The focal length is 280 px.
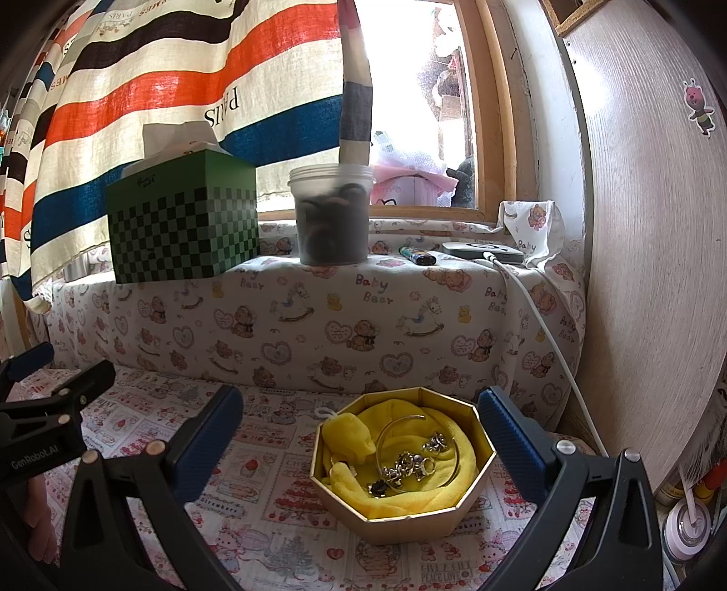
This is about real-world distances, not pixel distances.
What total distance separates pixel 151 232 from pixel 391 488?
1.080 feet

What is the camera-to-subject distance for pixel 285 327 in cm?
28.5

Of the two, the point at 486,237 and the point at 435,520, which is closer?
the point at 435,520

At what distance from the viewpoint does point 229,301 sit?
0.277m

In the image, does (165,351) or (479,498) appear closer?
(479,498)

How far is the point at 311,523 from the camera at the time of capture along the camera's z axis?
144 millimetres

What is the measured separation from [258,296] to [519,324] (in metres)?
0.270

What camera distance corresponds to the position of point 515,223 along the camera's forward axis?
1.045 feet

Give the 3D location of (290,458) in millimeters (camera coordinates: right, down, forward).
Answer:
(-60, 128, 204)

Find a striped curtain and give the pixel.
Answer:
(181, 91)

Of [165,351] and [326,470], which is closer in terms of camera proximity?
[326,470]

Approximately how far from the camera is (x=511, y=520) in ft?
0.439

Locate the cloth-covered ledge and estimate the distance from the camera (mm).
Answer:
(317, 318), 281 mm

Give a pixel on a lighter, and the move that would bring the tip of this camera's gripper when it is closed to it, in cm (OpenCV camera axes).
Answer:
[416, 255], offset (5.6, -9.0, 15.3)

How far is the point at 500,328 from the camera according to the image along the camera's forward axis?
0.875 feet

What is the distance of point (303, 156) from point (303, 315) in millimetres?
188

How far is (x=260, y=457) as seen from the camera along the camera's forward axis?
0.203 m

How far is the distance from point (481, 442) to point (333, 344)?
17.5 cm

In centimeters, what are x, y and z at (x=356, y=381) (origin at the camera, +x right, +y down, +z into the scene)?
(-0.5, 8.2, 30.0)

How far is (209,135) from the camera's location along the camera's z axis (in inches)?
9.84
